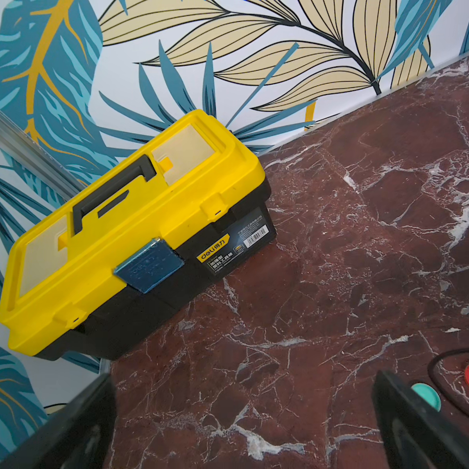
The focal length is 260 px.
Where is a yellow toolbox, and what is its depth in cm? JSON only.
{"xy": [171, 220], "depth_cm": 30.9}
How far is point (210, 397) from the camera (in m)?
0.34
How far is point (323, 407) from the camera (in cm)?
29.5
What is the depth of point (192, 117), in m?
0.38
